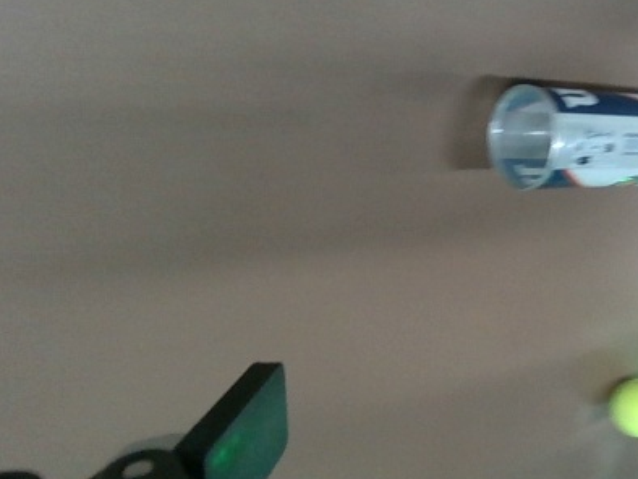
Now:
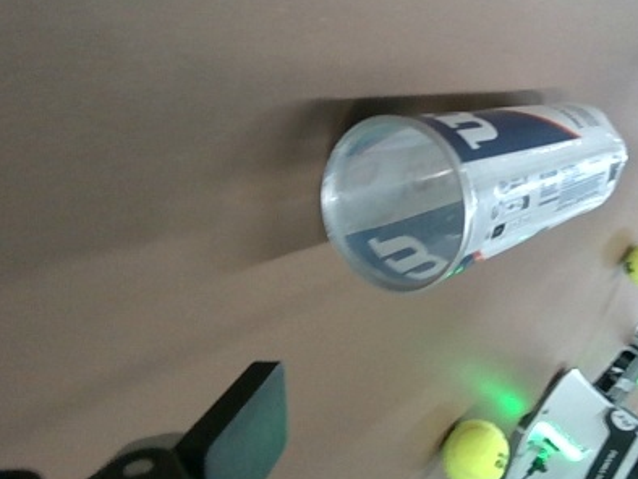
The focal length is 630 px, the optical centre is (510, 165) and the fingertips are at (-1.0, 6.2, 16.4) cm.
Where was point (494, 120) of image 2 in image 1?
[601, 96]
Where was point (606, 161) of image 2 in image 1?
out of view
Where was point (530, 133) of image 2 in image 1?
[624, 107]
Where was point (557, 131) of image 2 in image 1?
out of view
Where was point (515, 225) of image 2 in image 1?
[600, 161]
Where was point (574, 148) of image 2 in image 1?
out of view
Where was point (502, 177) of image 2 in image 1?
[588, 127]
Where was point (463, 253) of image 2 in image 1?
[551, 166]
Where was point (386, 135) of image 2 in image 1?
[528, 98]
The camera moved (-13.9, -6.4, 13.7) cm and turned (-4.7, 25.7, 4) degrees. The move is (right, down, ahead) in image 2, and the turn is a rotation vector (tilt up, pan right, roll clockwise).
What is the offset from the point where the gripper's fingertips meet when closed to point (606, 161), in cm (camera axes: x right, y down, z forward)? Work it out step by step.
In image 1: out of view, so can't triangulate
Depth: about 38.1 cm
Right of the camera = (x - centre x) * depth / focal length = (606 - 510) * 38.1 / 630 = 5.8 cm
Down from the camera = (y - centre y) * depth / focal length = (161 - 165) * 38.1 / 630 = -0.2 cm
Offset = (right, down, depth) - fingertips = (5.8, -0.2, 38.1) - (-1.0, 6.2, 16.4) = (6.8, -6.4, 21.7) cm
Would the fingertips close on that exact spot? no
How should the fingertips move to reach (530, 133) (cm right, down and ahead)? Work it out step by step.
In image 1: (624, 107)
Lens distortion: small
Corrected for the turn = (624, 107) rotated by (4.7, -25.7, -4) degrees = (329, 54)
Shift in x = 329 - 530 = -201 px
Pixels from centre = 329 - 510 = -181 px
Depth = (focal length * move right - pixels from centre * move ahead) / shift = (630 * (-13.9) - (-181) * 13.7) / (-201) = (-8757 - (-2479.7)) / (-201) = -6277.3 / (-201) = 31.2 cm
Right of the camera = (x - centre x) * depth / focal length = (530 - 510) * 31.2 / 630 = 1.0 cm
Down from the camera = (y - centre y) * depth / focal length = (133 - 165) * 31.2 / 630 = -1.6 cm
Offset = (right, down, depth) - fingertips = (1.0, -1.6, 31.2) - (-1.0, 6.2, 16.4) = (2.0, -7.8, 14.8) cm
Would the fingertips close on that exact spot? no
